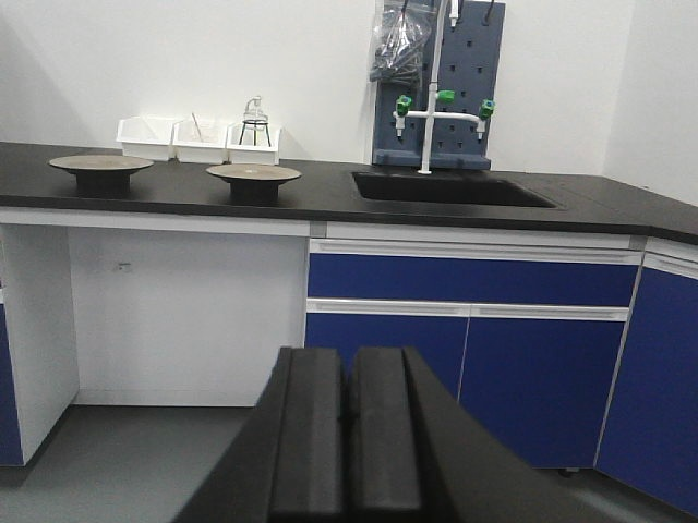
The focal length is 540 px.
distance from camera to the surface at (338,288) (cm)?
approx. 124 cm

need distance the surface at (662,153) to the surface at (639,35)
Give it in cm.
approx. 42 cm

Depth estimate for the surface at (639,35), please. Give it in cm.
approx. 179 cm

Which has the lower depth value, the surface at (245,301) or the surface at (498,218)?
the surface at (498,218)

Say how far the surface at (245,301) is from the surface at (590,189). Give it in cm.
approx. 112 cm

